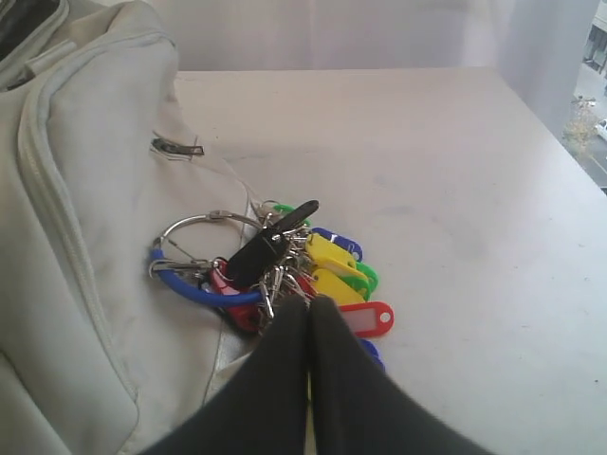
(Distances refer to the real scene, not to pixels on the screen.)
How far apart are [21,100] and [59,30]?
5.18 inches

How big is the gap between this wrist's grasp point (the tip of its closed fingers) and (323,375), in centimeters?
4.0

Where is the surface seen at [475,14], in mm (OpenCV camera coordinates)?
(266, -295, 722)

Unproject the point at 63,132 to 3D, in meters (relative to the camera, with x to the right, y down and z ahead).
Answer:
(-0.094, -0.030, 0.186)

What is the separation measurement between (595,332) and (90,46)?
346 mm

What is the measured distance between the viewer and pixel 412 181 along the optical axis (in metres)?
0.46

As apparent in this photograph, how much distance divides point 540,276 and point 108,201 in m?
0.31

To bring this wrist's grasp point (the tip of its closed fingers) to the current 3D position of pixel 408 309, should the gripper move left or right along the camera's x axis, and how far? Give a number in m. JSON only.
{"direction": "right", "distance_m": 0.073}

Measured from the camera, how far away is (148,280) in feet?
0.88

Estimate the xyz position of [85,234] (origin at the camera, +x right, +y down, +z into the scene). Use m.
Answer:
(-0.085, 0.011, 0.186)

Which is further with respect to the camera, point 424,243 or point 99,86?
point 424,243

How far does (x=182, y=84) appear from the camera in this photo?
682mm

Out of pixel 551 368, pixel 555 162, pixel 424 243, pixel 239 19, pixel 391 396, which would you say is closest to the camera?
pixel 391 396

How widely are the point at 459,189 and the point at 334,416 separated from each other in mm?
408

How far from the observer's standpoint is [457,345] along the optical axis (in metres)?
0.30

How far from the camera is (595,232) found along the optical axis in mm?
391

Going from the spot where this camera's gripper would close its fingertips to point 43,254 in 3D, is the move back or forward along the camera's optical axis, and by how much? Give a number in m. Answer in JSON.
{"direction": "forward", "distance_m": 0.048}

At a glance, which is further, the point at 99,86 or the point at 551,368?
the point at 551,368

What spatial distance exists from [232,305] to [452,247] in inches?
7.78

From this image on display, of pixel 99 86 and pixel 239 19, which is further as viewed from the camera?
pixel 239 19

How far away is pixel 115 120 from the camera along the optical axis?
0.709ft

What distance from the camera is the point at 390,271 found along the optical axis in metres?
0.36

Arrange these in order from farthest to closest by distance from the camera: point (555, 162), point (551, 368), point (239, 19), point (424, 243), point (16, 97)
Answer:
1. point (239, 19)
2. point (555, 162)
3. point (424, 243)
4. point (551, 368)
5. point (16, 97)

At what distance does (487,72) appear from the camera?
2.271 feet

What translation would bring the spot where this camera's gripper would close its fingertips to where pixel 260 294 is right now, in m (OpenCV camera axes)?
(-0.026, 0.018, 0.158)

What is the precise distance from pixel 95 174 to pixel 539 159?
44.3 centimetres

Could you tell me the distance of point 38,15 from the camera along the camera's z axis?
0.33 metres
